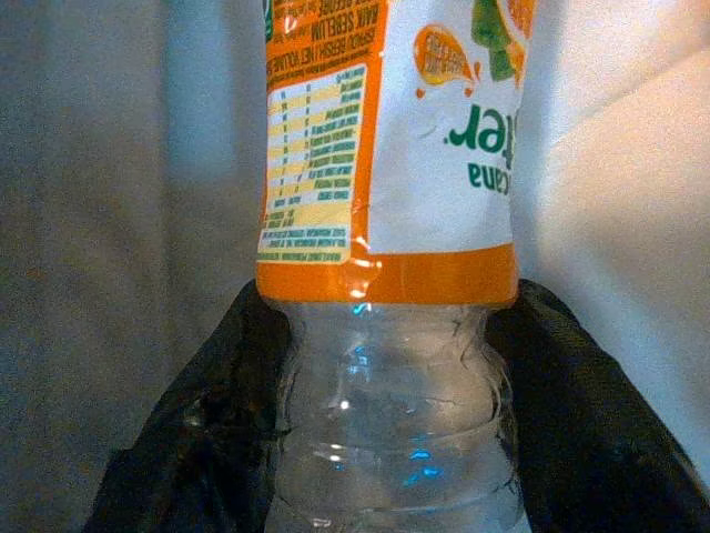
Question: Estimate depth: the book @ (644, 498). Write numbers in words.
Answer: no book in this image

Question: As seen in the photo, which lies farther from the camera: the surface at (616, 178) or the surface at (464, 46)?
Answer: the surface at (616, 178)

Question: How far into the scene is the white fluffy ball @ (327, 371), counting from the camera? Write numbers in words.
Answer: not in view

Question: What's the range from the camera to the surface at (564, 358)? Write numbers in words.
Answer: sixty-six millimetres

